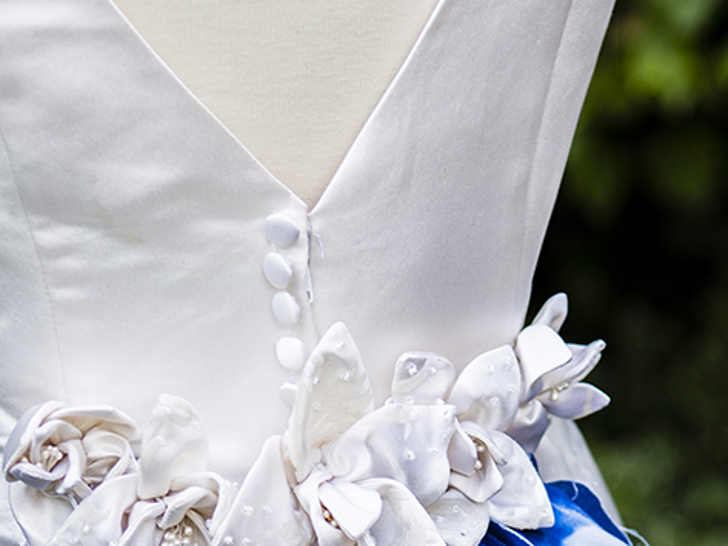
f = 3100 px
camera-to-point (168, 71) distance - 106.0 cm
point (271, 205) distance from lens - 108.9 cm
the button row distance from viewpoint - 109.4 cm
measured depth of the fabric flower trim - 110.0 cm
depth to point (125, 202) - 107.1 cm
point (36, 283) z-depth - 108.7 cm
